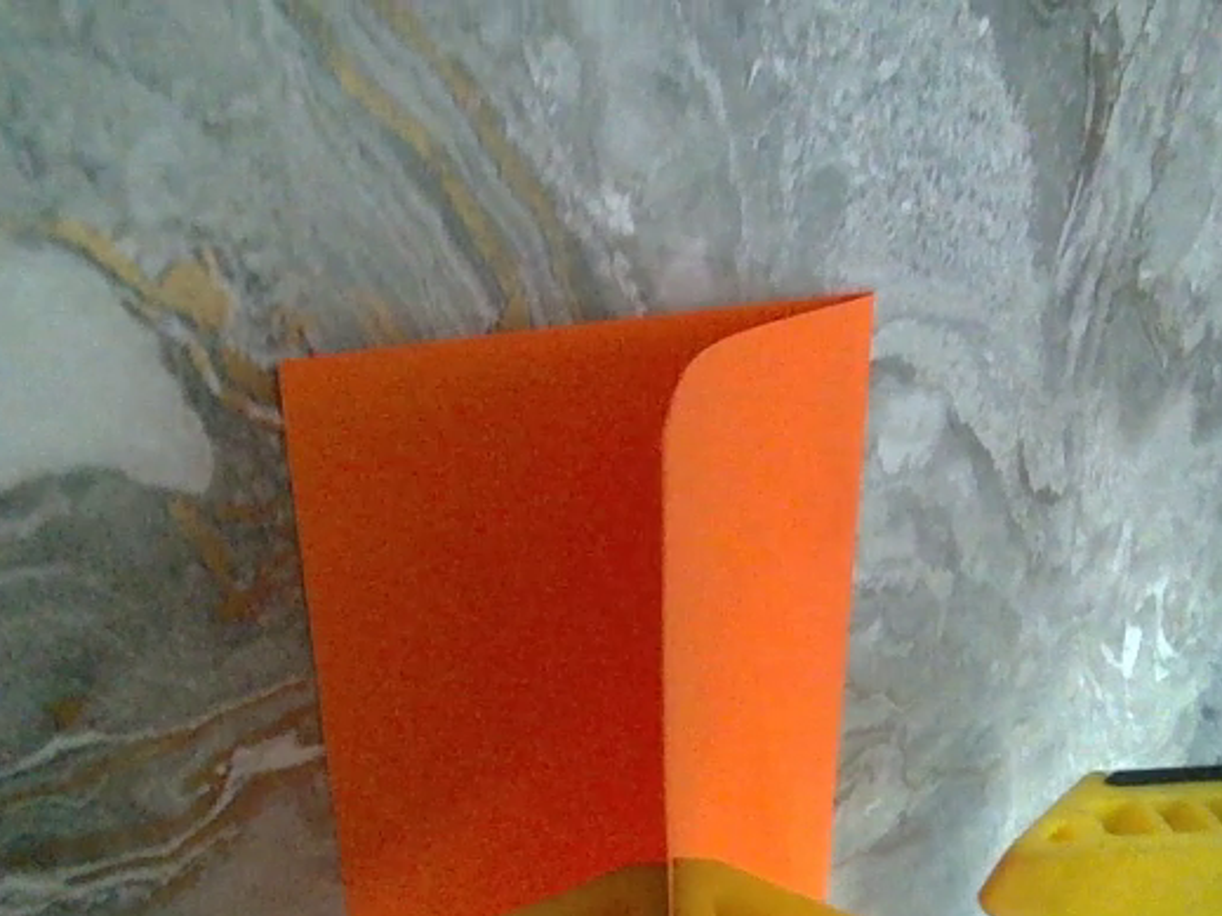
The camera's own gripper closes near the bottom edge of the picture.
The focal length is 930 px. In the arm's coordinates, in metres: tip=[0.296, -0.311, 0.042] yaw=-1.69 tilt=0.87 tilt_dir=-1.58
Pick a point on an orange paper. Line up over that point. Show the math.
Orange paper: at (566, 599)
Going straight down, the gripper lands at: (496, 812)
Offset right in the picture ≈ -0.003 m
Offset up in the picture ≈ 0.033 m
Picture right, in the arm's axes = (cos(yaw), sin(yaw)) = (cos(-1.69), sin(-1.69)) = (-0.119, -0.993)
Picture up, in the arm's axes = (-sin(yaw), cos(yaw)) = (0.993, -0.119)
Move = offset right × picture right + offset up × picture up = -0.003 × (-0.119, -0.993) + 0.033 × (0.993, -0.119) = (0.033, -0.001) m
New position = tip + move = (0.296, -0.311) + (0.033, -0.001) = (0.329, -0.312) m
Distance to move = √(0.033² + (-0.001)²) = 0.033 m
Lined up before the move (within 0.02 m)? 0.033 ≥ 0.02, so no
